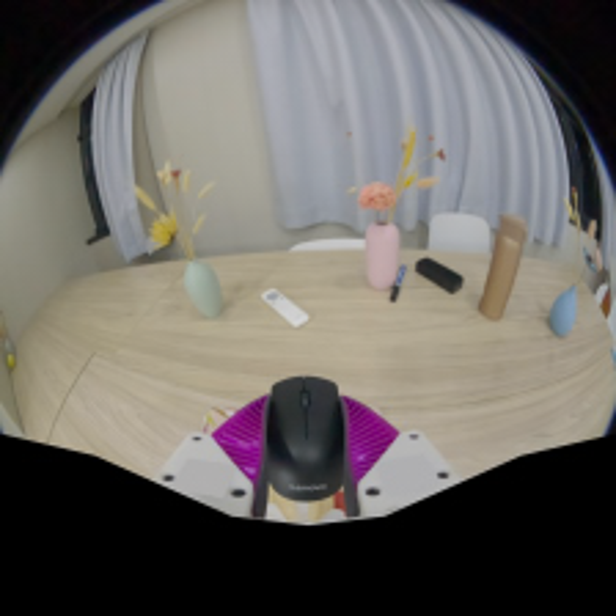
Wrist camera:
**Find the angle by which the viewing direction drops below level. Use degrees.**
Approx. 38 deg.

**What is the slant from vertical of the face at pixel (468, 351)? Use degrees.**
Approx. 90 deg.

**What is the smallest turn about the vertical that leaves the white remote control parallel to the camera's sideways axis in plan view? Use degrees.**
Approx. 56 deg.

